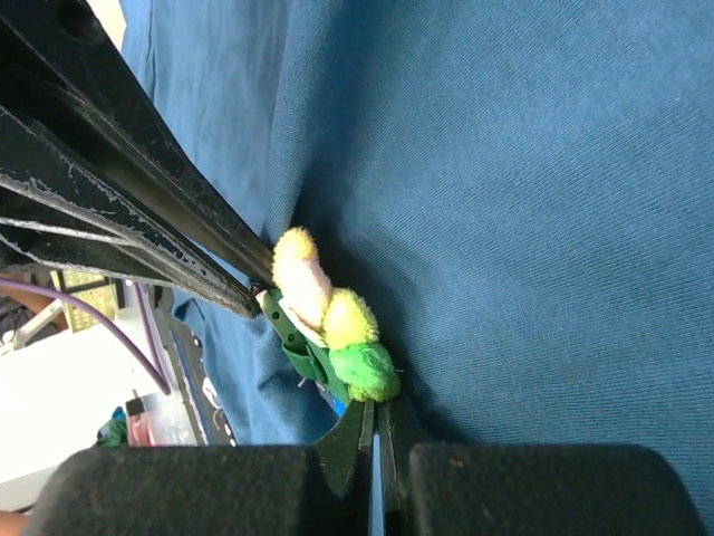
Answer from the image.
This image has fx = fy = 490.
Which one is deeper in the image, the point at 270,203 or the point at 482,89? Use a full sentence. Answer: Of the point at 482,89 and the point at 270,203, the more distant from the viewpoint is the point at 270,203.
What's the distance to the point at 536,176 from the camera position? Use a full sentence. Answer: From the lens, the point at 536,176 is about 0.088 metres away.
Given the point at 388,117 and the point at 106,433, return the one farther from the camera. Use a full sentence. Answer: Given the point at 388,117 and the point at 106,433, the farther one from the lens is the point at 106,433.
closest to cam between the point at 40,136 and the point at 648,79? Use a full sentence. Answer: For the point at 40,136 versus the point at 648,79, closer to the camera is the point at 648,79.
How far off is the point at 40,136 from the point at 388,117? Use a full sentence. Answer: Going straight from the point at 388,117 to the point at 40,136 covers 0.081 metres.
